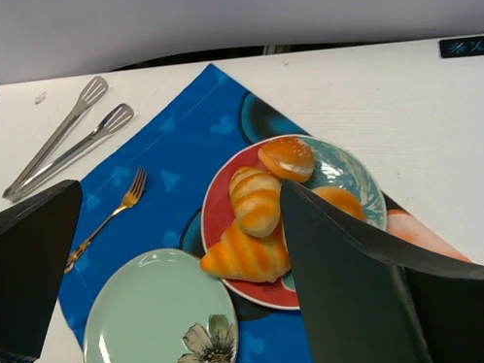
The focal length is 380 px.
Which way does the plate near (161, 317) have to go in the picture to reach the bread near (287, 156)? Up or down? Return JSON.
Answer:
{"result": "up"}
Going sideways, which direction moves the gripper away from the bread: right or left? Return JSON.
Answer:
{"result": "left"}
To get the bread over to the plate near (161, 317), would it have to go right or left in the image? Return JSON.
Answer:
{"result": "left"}
